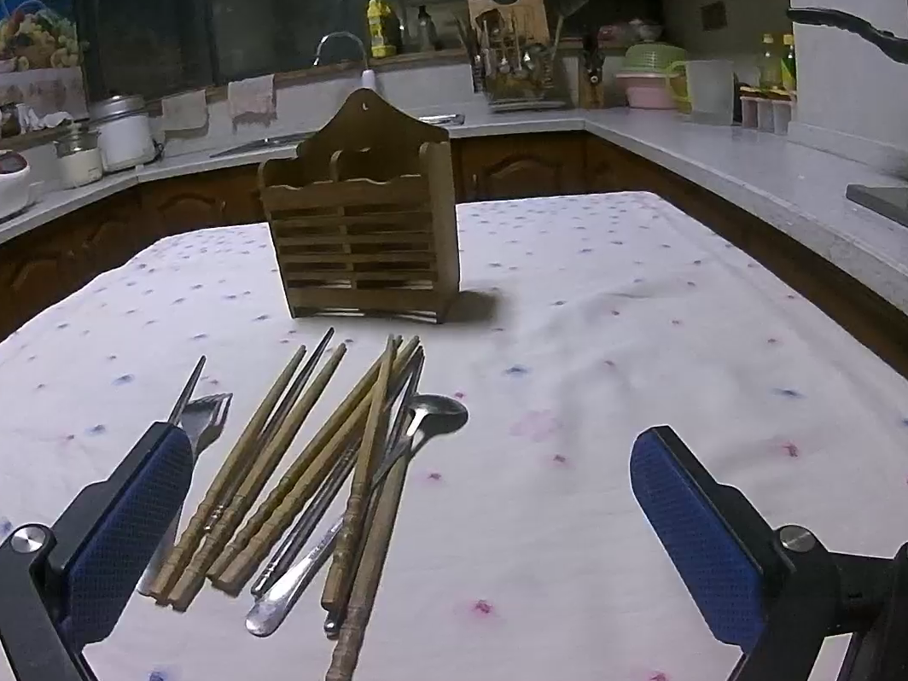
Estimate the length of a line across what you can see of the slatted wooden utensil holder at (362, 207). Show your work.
Real size ≈ 19.0 cm
Opposite edges: (351, 94), (364, 312)
Size in the image = √((364 - 351)² + (312 - 94)²) = 218 px
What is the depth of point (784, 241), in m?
0.434
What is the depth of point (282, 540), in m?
0.214
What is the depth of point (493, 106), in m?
1.787
